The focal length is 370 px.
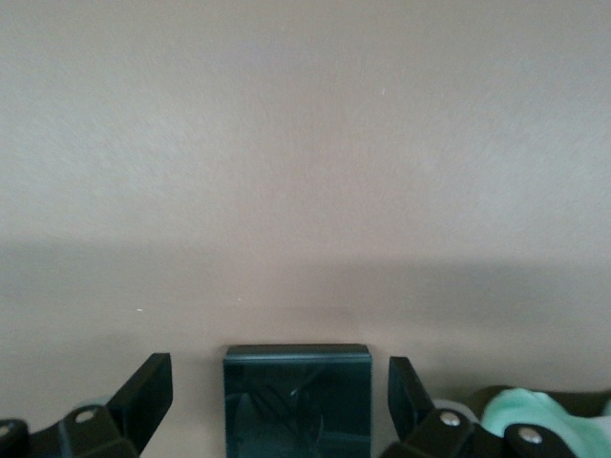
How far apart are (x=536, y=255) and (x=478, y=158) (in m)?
0.058

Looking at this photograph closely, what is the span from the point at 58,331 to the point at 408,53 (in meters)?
0.226

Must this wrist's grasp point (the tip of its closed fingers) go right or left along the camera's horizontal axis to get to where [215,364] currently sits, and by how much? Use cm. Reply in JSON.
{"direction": "left", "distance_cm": 3.7}

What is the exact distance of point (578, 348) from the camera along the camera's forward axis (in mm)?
191

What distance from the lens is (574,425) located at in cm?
16.2

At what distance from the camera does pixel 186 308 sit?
0.188 meters

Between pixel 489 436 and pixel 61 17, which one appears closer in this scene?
pixel 489 436

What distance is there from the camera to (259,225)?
0.186 m

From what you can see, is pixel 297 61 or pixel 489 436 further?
pixel 297 61

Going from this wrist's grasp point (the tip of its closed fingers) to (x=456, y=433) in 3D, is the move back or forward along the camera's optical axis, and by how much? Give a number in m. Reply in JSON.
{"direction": "back", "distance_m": 0.066}

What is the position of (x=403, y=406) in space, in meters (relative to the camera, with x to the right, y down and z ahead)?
(0.032, 0.060, 0.124)

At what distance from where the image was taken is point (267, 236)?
0.186 metres

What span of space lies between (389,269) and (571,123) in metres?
0.117

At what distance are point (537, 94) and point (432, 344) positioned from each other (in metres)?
0.137

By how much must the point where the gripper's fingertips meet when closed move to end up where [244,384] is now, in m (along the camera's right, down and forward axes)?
(-0.020, 0.015, 0.015)

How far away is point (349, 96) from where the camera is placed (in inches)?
7.16

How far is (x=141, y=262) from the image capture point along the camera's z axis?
187mm

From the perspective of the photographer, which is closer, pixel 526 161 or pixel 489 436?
pixel 489 436

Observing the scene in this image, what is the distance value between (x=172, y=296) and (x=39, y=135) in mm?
103

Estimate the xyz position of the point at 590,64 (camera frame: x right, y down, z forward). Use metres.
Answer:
(0.140, -0.082, 0.182)

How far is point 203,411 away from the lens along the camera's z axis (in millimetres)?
192

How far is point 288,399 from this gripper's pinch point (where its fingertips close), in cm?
2.8

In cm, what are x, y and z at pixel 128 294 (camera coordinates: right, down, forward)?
(-9.2, 3.3, 18.8)

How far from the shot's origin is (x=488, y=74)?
0.182 meters

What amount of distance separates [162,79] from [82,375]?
0.515 feet
